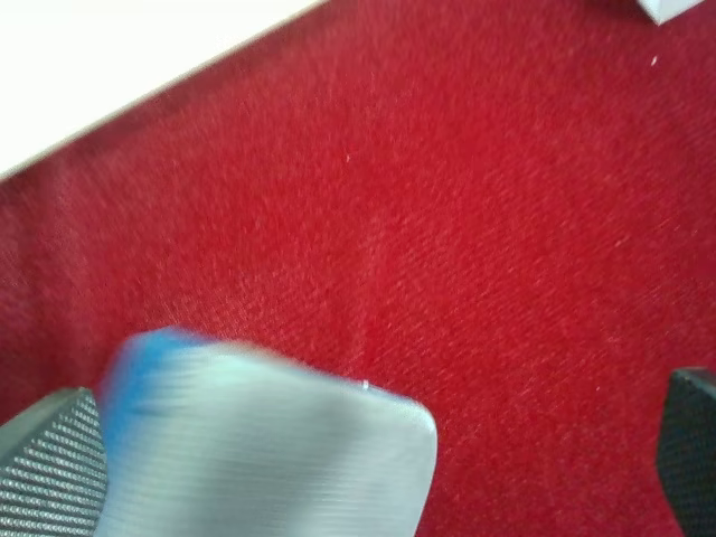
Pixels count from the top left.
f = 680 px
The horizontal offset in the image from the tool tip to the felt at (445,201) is 28 millimeters to the right.
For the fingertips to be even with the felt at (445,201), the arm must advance 134 millimeters.
